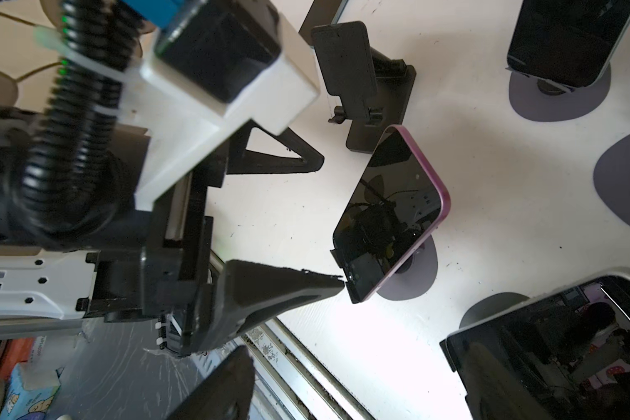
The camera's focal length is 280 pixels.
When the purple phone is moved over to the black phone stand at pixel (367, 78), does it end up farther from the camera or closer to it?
farther
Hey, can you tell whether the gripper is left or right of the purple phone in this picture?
left
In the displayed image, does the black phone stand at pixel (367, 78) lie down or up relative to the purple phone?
up
